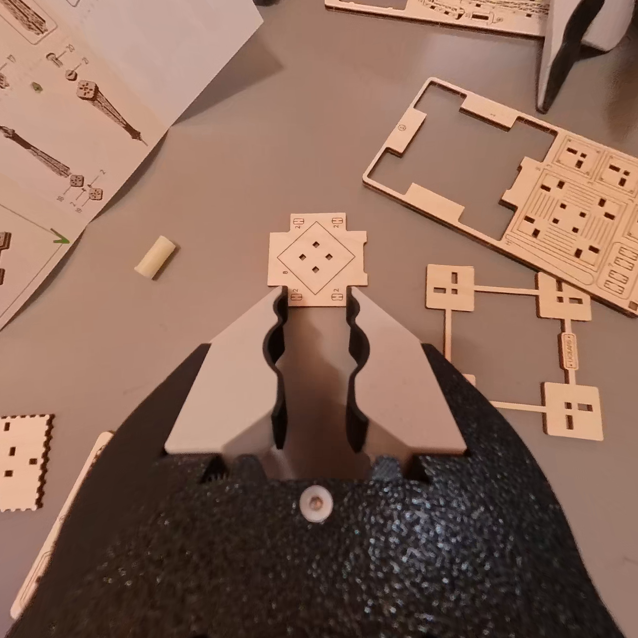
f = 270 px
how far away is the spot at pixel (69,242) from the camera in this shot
~6.6 inches
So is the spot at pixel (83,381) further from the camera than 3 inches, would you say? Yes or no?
yes
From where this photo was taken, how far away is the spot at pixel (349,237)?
~6.2 inches
